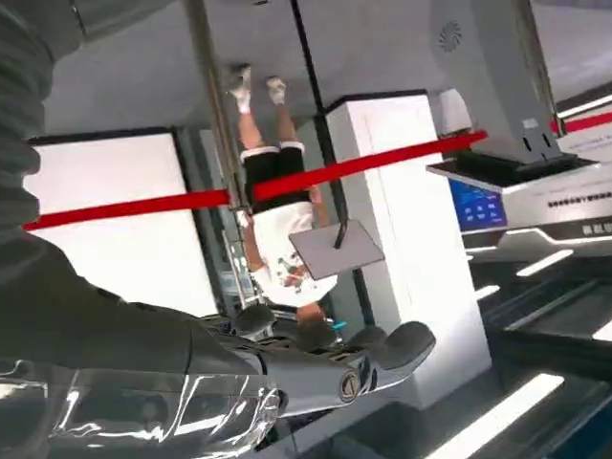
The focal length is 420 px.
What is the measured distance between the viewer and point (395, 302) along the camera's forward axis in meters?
3.301

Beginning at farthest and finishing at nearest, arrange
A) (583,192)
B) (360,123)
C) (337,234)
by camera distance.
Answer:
1. (583,192)
2. (360,123)
3. (337,234)

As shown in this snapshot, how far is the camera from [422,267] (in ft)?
11.246

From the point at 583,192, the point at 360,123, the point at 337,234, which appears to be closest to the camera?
the point at 337,234

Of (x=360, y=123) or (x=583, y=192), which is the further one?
(x=583, y=192)

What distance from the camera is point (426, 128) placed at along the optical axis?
3730mm

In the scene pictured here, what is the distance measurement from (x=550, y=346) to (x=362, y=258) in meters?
2.689

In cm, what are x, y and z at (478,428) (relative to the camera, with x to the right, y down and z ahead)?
(104.2, 120.4, 242.9)

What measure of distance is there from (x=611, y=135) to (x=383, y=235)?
4.943m

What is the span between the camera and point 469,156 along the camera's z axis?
141.4 cm

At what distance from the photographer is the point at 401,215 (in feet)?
11.184

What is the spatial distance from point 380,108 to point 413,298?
1.643 metres

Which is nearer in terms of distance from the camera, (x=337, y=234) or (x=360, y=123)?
(x=337, y=234)

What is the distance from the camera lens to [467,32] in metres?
1.253

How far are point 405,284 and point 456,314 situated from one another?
1.909ft

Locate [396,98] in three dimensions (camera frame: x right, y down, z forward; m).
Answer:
(0.803, -1.156, 3.635)

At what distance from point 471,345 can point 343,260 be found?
2.584 m

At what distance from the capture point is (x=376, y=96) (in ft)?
11.665

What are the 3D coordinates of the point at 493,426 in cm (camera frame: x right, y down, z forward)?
(113.6, 119.4, 242.9)

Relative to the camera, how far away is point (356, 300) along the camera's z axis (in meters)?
3.868

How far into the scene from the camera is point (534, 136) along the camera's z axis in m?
1.295

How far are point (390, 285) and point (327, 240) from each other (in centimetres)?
191.6
